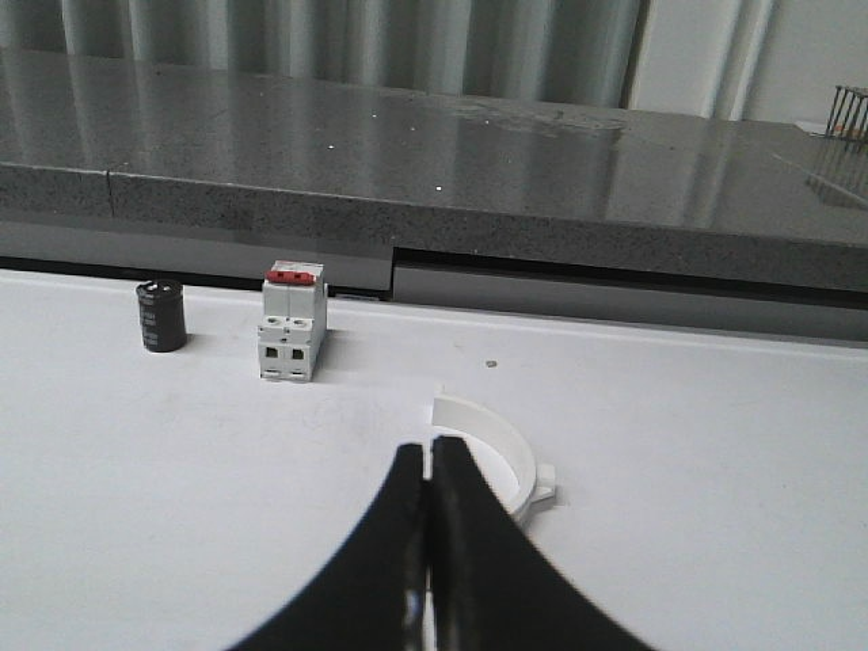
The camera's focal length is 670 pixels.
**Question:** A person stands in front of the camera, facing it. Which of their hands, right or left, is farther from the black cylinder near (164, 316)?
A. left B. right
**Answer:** A

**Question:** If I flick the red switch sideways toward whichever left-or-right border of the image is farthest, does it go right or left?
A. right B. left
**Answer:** A

